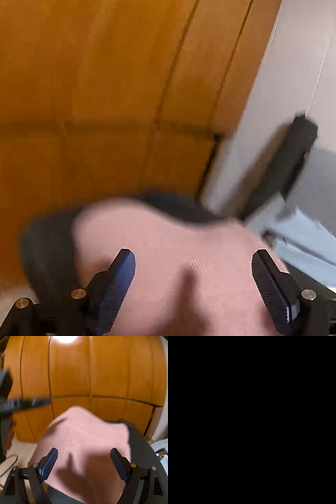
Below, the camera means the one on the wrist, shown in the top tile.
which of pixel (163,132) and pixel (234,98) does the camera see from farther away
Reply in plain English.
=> Of pixel (163,132) and pixel (234,98), the one farther from the camera is pixel (234,98).
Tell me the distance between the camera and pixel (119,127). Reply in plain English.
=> The camera is separated from pixel (119,127) by 0.634 m.
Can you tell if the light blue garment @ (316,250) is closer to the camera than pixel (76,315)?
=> No
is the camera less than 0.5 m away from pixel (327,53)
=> No
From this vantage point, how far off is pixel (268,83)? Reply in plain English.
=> The depth at pixel (268,83) is 1.209 m.
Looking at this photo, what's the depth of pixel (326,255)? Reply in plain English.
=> Pixel (326,255) is at a depth of 0.560 m.
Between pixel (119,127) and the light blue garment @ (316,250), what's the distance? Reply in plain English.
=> The distance of pixel (119,127) from the light blue garment @ (316,250) is about 0.814 m.
